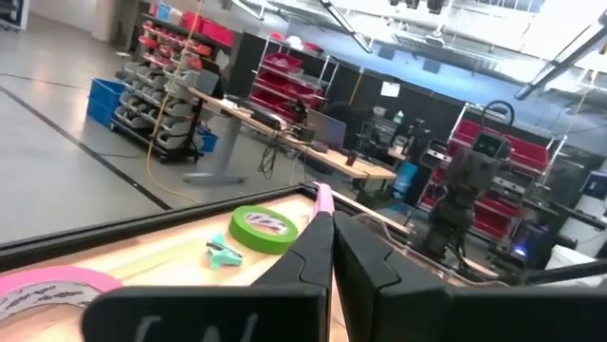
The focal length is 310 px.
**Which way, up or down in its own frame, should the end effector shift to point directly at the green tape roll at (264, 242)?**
Down

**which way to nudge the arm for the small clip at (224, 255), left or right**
Left

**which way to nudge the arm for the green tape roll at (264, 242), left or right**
Left

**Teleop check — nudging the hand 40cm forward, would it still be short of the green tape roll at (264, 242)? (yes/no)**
No

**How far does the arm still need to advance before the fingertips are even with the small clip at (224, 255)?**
~0.26m

